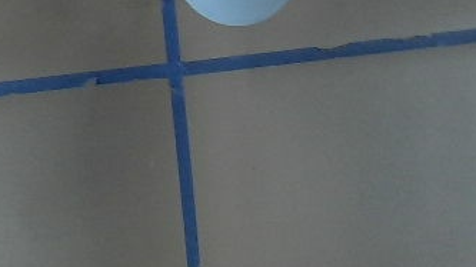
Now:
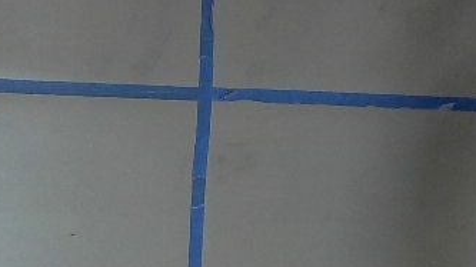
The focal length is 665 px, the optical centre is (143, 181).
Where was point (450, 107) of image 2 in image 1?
[95, 82]
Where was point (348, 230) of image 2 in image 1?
[20, 223]
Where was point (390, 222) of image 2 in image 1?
[62, 208]
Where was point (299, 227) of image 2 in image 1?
out of view
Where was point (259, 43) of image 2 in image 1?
out of view
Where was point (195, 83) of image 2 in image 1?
out of view
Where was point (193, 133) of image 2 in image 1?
out of view
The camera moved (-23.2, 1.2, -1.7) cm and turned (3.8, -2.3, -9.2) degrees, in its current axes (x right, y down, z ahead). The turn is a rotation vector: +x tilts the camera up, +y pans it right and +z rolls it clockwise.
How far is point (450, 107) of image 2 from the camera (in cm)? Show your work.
Same point in image 1: (95, 82)
Lens distortion: small
With the camera's turn undone = (95, 82) rotated by (-3.8, 2.3, 9.2) degrees = (135, 122)
Shift in x = 135 − 450 = -315 px
Pixels from centre = 135 − 143 = -8 px
Depth = (focal length × move right − pixels from centre × move ahead) / shift = (665 × (-23.2) − (-8) × (-1.7)) / (-315) = (-15428 − 13.6) / (-315) = -15441.6 / (-315) = 49.0 cm
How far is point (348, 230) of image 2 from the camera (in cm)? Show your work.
Same point in image 1: (20, 223)
Lens distortion: small
With the camera's turn undone = (20, 223) rotated by (-3.8, 2.3, 9.2) degrees = (38, 249)
Shift in x = 38 − 348 = -310 px
Pixels from centre = 38 − 143 = -105 px
Depth = (focal length × move right − pixels from centre × move ahead) / shift = (665 × (-23.2) − (-105) × (-1.7)) / (-310) = (-15428 − 178.5) / (-310) = -15606.5 / (-310) = 50.3 cm
